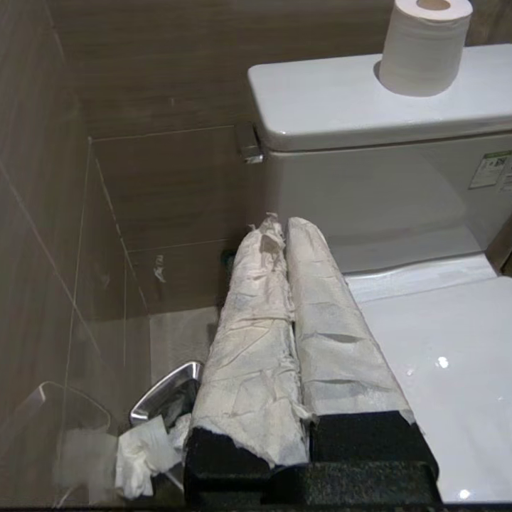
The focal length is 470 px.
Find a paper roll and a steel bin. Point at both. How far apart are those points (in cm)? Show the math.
Paper roll: pixel (424, 45), depth ≈ 53.4 cm
Steel bin: pixel (165, 390), depth ≈ 83.3 cm
Gap across the image ≈ 59.3 cm
Depth gap = 83.3 − 53.4 = 29.9 cm
Distance = √(gap across the image² + depth gap²) = √(59.3² + 29.9²) = 66.4 cm
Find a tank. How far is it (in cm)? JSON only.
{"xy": [414, 171], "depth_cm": 62.2}
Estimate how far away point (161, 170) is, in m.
0.89
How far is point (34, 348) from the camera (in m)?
0.46
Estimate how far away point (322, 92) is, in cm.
59.9
